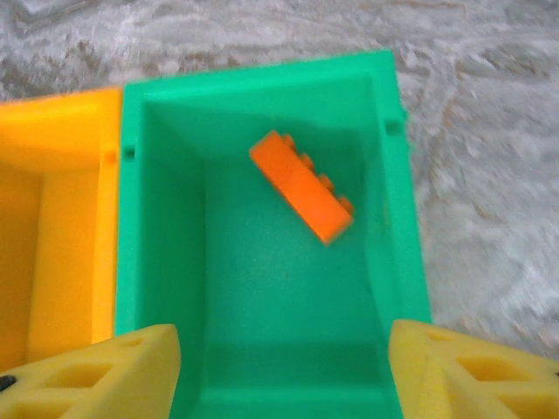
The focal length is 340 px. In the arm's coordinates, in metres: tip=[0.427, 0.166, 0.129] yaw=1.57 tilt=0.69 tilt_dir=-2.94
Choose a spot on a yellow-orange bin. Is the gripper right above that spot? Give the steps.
Yellow-orange bin: pixel (58, 140)
Spot straight below the gripper: (314, 312)
Offset right in the picture ≈ -0.130 m
Offset up in the picture ≈ 0.095 m
Picture right, in the arm's axes = (cos(yaw), sin(yaw)) = (cos(1.57), sin(1.57)) = (0.001, 1.000)
Picture up, in the arm's axes = (-sin(yaw), cos(yaw)) = (-1.000, 0.001)
Move = offset right × picture right + offset up × picture up = -0.130 × (0.001, 1.000) + 0.095 × (-1.000, 0.001) = (-0.095, -0.130) m
Target = tip + move = (0.427, 0.166) + (-0.095, -0.130) = (0.332, 0.036) m
Distance to move = √((-0.095)² + (-0.130)²) = 0.161 m
Lined up (within 0.02 m)? 0.161 ≥ 0.02, so no
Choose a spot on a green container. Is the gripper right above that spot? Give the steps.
Green container: pixel (282, 316)
Spot straight below the gripper: (314, 312)
Offset right in the picture ≈ -0.019 m
Offset up in the picture ≈ -0.002 m
Picture right, in the arm's axes = (cos(yaw), sin(yaw)) = (cos(1.57), sin(1.57)) = (0.001, 1.000)
Picture up, in the arm's axes = (-sin(yaw), cos(yaw)) = (-1.000, 0.001)
Move = offset right × picture right + offset up × picture up = -0.019 × (0.001, 1.000) + (-0.002) × (-1.000, 0.001) = (0.002, -0.019) m
Target = tip + move = (0.427, 0.166) + (0.002, -0.019) = (0.429, 0.147) m
Distance to move = √(0.002² + (-0.019)²) = 0.019 m
Lined up (within 0.02 m)? 0.019 < 0.02, so yes
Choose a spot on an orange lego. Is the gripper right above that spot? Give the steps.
Orange lego: pixel (307, 191)
Spot straight below the gripper: (314, 312)
Offset right in the picture ≈ 0.002 m
Offset up in the picture ≈ 0.063 m
Picture right, in the arm's axes = (cos(yaw), sin(yaw)) = (cos(1.57), sin(1.57)) = (0.001, 1.000)
Picture up, in the arm's axes = (-sin(yaw), cos(yaw)) = (-1.000, 0.001)
Move = offset right × picture right + offset up × picture up = 0.002 × (0.001, 1.000) + 0.063 × (-1.000, 0.001) = (-0.063, 0.002) m
Target = tip + move = (0.427, 0.166) + (-0.063, 0.002) = (0.364, 0.168) m
Distance to move = √((-0.063)² + 0.002²) = 0.063 m
Lined up (within 0.02 m)? 0.063 ≥ 0.02, so no
